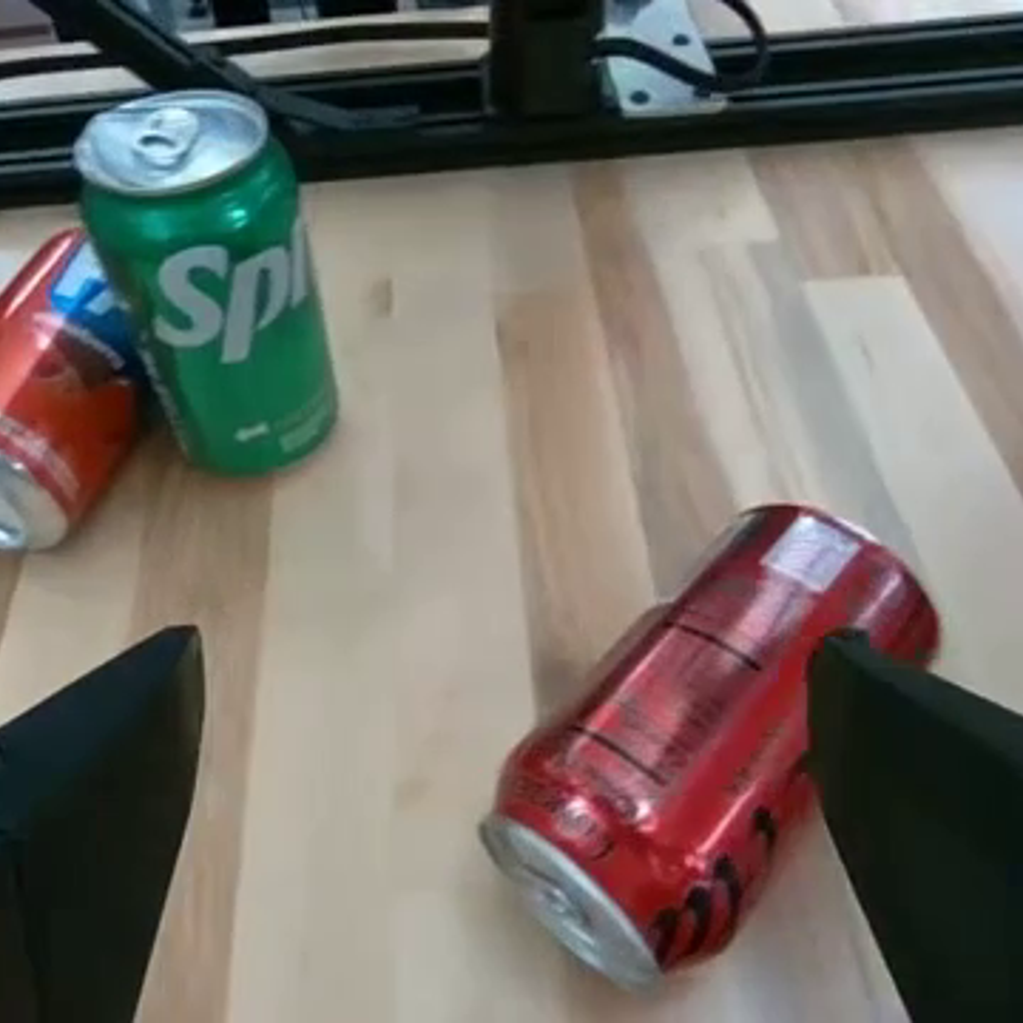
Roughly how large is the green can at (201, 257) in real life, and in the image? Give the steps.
True size ≈ 12.6 cm
Edges: (166, 94), (249, 475)
Apparent size = √((249 - 166)² + (475 - 94)²) = 390 px
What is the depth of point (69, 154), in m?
0.471
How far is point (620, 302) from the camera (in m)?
0.388
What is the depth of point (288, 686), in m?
0.288
